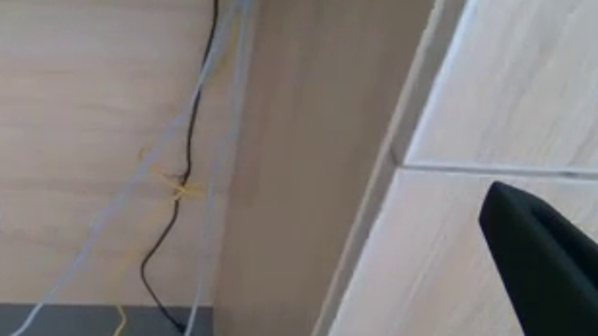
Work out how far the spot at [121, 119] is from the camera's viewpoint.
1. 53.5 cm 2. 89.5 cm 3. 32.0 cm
2
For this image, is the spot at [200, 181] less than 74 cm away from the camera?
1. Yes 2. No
2
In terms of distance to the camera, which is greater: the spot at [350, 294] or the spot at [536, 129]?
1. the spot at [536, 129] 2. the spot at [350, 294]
2
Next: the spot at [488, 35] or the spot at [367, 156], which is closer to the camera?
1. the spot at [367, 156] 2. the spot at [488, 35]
2
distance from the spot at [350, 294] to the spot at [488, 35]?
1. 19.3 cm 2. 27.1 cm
1
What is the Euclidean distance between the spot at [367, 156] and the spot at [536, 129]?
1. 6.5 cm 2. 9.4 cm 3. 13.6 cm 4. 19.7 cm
2
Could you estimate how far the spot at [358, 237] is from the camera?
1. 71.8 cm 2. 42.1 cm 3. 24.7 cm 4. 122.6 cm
2
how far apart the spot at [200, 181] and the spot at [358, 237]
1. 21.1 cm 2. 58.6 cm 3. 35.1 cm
2
